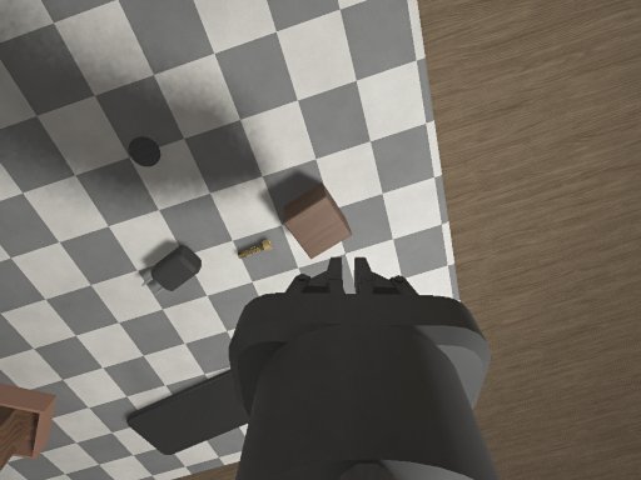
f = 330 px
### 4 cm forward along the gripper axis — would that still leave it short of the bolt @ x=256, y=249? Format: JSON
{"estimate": true}

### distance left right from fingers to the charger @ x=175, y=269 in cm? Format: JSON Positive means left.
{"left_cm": 13.4}

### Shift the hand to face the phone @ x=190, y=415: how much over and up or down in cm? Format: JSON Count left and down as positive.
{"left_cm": 15.9, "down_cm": 23.6}

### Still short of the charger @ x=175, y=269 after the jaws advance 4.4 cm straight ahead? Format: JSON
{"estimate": true}

